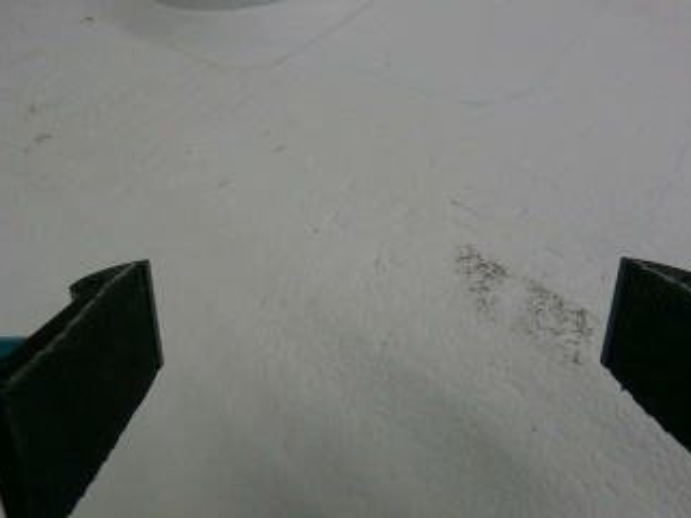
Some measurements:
Input: the depth at pixel (655,462)? Answer in cm.
Output: Approximately 12.5 cm.
Input: the depth at pixel (631,342)? Answer in cm.
Output: Approximately 8.9 cm.
Input: the depth at pixel (229,467)? Answer in cm.
Output: Approximately 12.9 cm.
Input: the depth at pixel (210,275)? Answer in cm.
Output: Approximately 17.3 cm.
